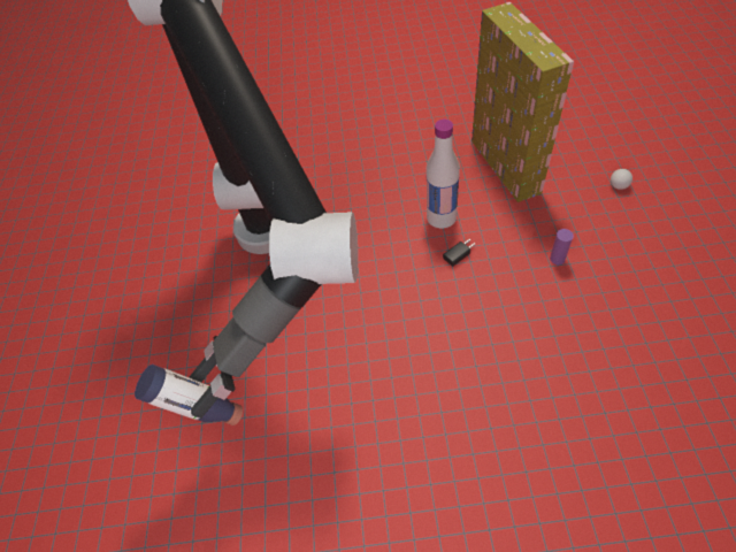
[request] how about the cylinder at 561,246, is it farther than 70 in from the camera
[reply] no
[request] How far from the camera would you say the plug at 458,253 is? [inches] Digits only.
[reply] 40
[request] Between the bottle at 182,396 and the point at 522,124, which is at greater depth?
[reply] point at 522,124
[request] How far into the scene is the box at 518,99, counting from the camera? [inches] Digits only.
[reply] 37
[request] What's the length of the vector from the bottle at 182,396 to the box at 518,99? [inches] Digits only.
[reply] 29
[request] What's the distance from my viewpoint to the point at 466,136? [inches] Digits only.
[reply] 48
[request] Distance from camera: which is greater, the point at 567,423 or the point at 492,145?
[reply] point at 492,145
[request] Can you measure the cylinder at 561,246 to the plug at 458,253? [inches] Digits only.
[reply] 7
